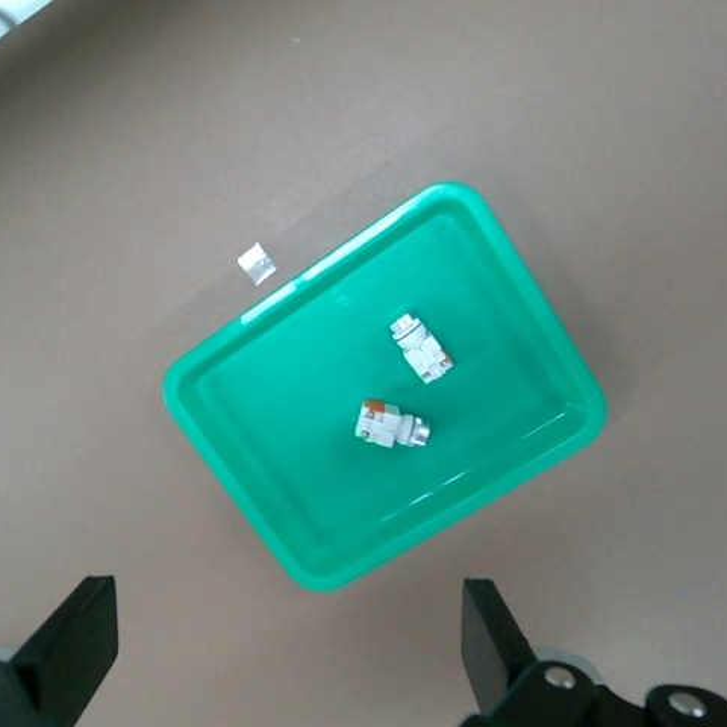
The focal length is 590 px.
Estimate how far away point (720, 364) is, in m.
0.512
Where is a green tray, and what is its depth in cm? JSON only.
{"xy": [265, 397], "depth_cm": 55.5}
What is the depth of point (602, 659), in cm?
57.8
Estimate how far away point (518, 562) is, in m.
0.566
